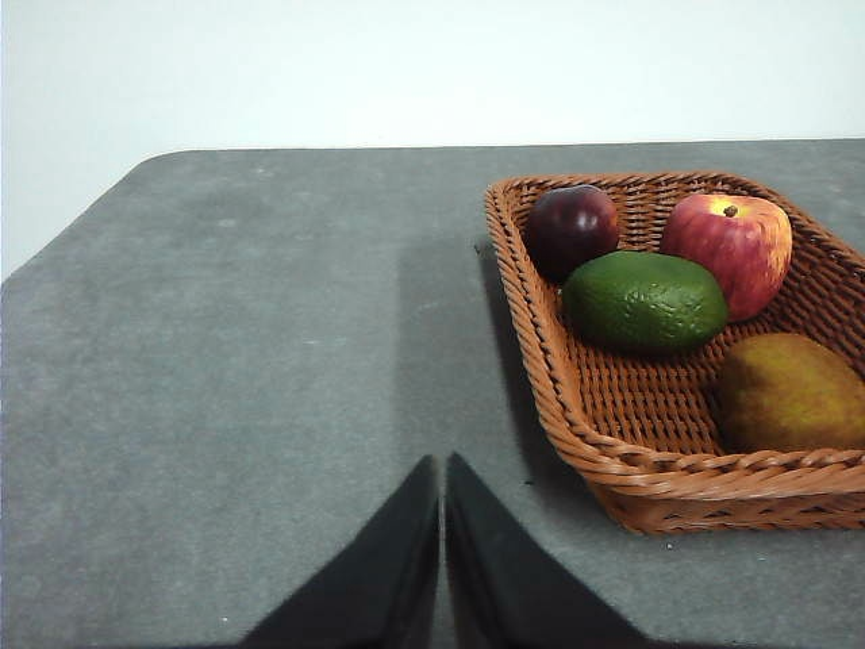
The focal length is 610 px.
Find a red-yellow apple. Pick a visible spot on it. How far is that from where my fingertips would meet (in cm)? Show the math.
Where the fingertips would meet: at (447, 472), depth ≈ 12.3 cm
Red-yellow apple: at (730, 244), depth ≈ 33.3 cm
Forward = object depth − fingertip depth = 33.3 − 12.3 = 21.0 cm
Right of the fingertips ≈ 15.4 cm
Down from the fingertips ≈ -7.4 cm
Distance = √(forward² + right² + down²) = √(21.0² + 15.4² + (-7.4)²) = 27.1 cm
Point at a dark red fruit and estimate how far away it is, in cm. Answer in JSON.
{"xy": [571, 227], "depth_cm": 37.8}
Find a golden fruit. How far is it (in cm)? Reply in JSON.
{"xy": [791, 392], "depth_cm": 25.0}
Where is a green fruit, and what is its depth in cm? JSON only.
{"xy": [645, 302], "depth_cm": 30.9}
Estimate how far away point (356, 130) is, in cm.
67.9
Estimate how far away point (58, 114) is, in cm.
64.7
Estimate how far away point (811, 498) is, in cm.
22.1
